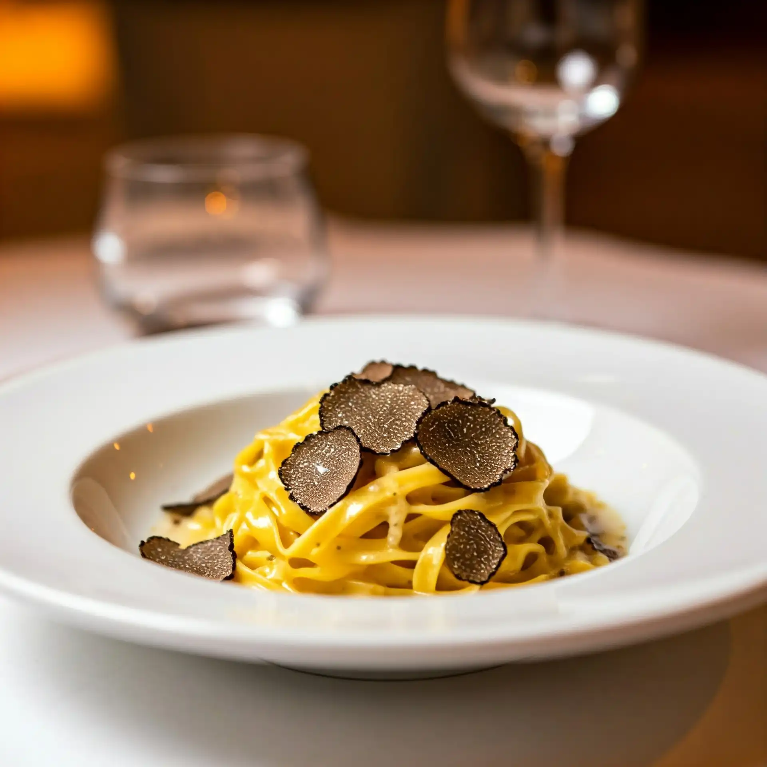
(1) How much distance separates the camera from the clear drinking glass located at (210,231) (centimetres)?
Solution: Estimated at 71.8 centimetres.
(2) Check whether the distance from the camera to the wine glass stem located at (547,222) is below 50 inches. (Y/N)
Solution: Y
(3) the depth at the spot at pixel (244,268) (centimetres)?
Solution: Roughly 72.9 centimetres.
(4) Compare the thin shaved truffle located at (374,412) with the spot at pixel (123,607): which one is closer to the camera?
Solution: Looks like the spot at pixel (123,607).
